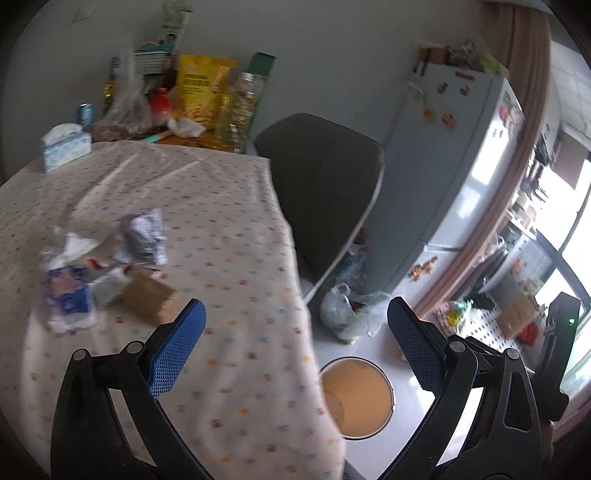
Q1. The fridge at 454,177 and the dotted tablecloth at 229,236: which is further from the camera?
A1. From the camera's viewpoint, the farther of the fridge at 454,177 and the dotted tablecloth at 229,236 is the fridge.

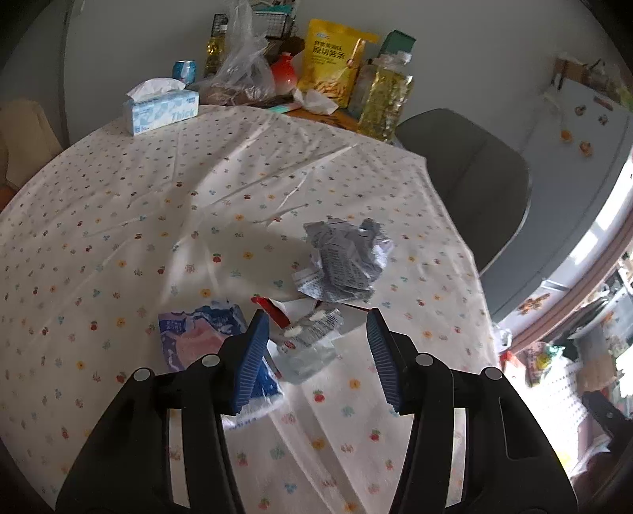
Q2. The tissue box at 162,107 and the crumpled grey printed wrapper at 344,257: which is further from the camera?
A2. From the camera's viewpoint, the farther of the tissue box at 162,107 and the crumpled grey printed wrapper at 344,257 is the tissue box.

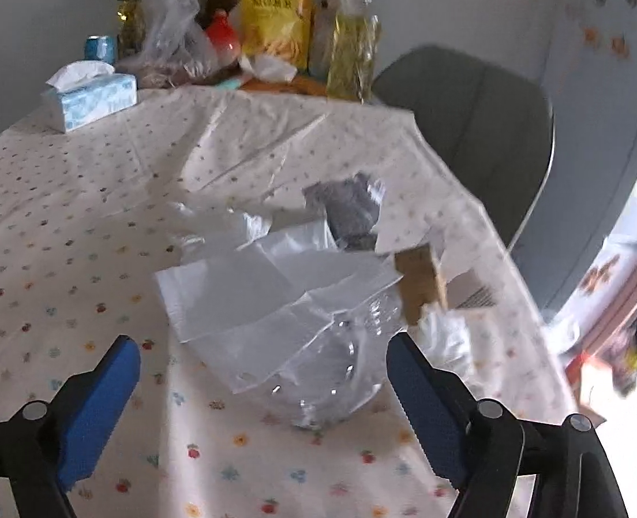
Q3. The surface at 368,484 and the small brown box at 420,278: which is further from the camera?
A3. From the camera's viewpoint, the farther of the surface at 368,484 and the small brown box at 420,278 is the small brown box at 420,278.

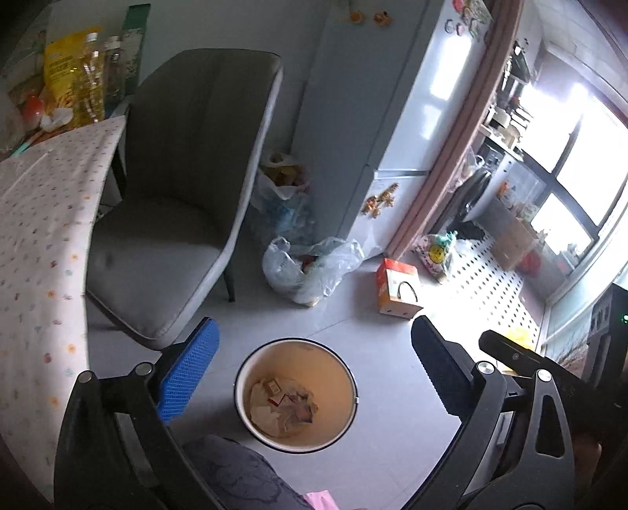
Q4. The surface at 391,236 and the surface at 400,285: which is further from the camera?
A4. From the camera's viewpoint, the farther of the surface at 391,236 and the surface at 400,285 is the surface at 391,236.

